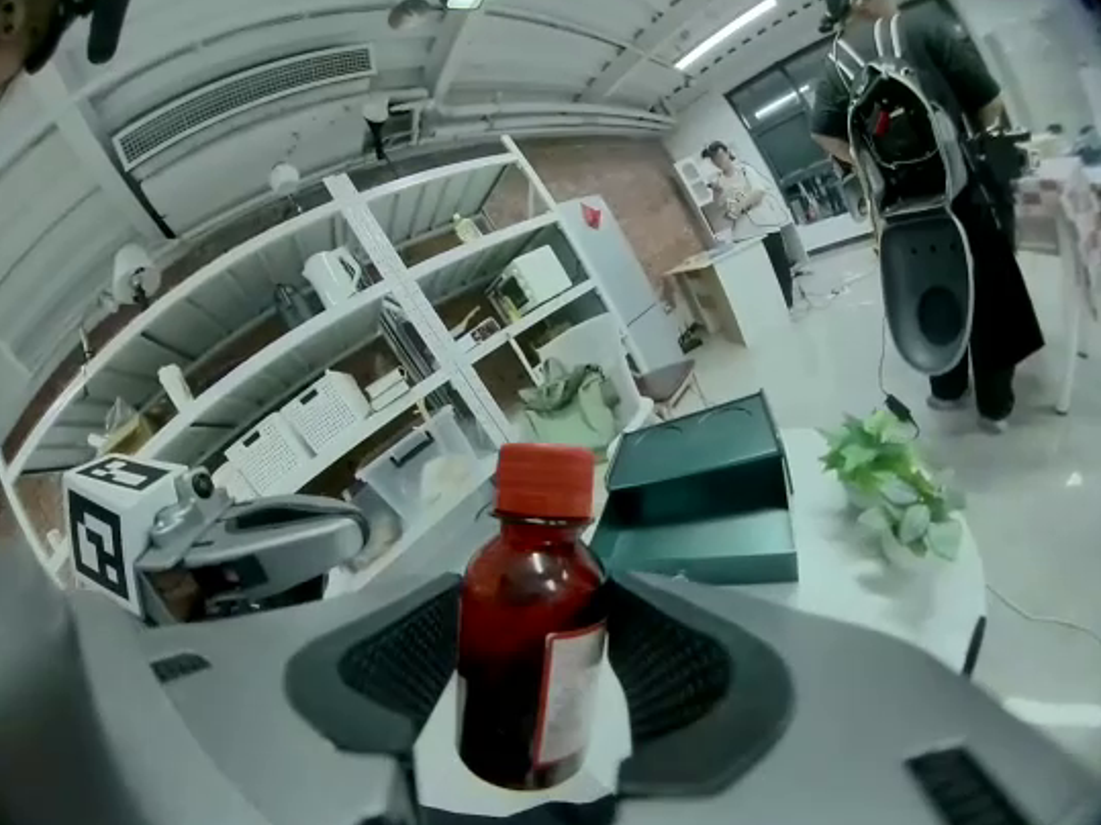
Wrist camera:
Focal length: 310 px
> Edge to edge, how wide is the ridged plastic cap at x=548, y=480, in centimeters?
Something like 3.2 centimeters.
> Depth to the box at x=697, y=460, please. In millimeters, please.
374 millimeters from the camera.
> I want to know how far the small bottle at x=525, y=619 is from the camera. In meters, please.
Estimated at 0.088 meters.
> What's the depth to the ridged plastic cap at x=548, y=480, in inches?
3.8 inches, roughly.
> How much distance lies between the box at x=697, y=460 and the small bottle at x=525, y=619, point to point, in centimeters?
Close to 35.8 centimeters.
